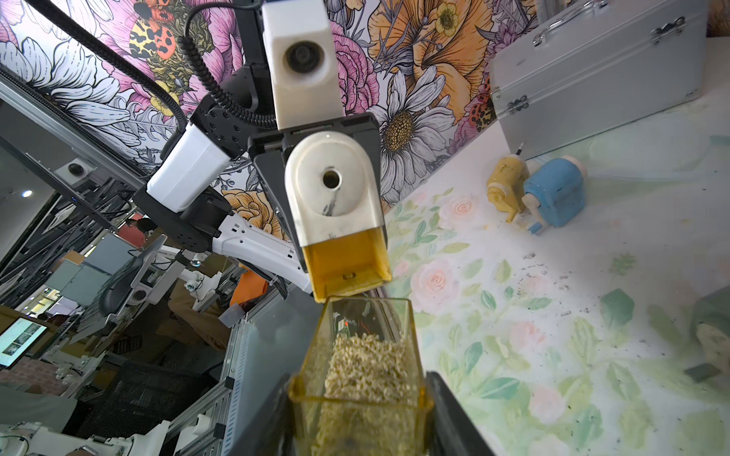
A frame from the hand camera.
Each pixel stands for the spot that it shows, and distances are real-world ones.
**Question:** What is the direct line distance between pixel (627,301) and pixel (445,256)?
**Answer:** Roughly 26.5 cm.

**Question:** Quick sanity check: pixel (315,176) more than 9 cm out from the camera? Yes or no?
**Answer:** yes

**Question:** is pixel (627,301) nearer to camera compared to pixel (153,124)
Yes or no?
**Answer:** yes

